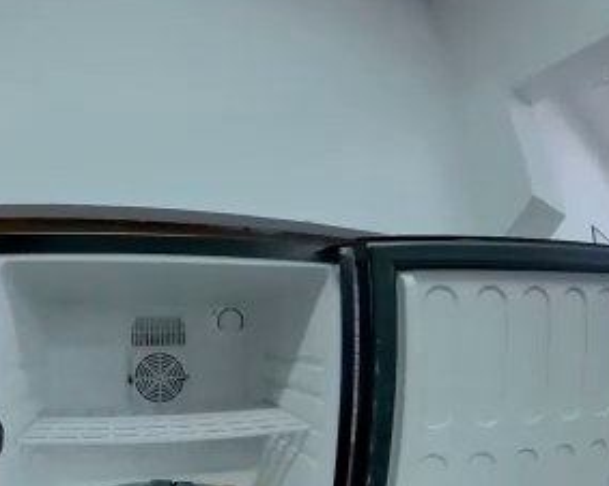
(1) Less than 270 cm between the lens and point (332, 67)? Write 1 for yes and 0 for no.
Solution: 1
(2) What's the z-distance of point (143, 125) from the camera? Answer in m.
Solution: 0.76 m, roughly.
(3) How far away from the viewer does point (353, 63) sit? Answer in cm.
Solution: About 125 cm.
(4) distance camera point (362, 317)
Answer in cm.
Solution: Close to 36 cm.
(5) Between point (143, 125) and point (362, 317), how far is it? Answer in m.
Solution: Straight line: 0.72 m.
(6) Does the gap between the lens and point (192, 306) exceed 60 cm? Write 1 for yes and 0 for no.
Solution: 0
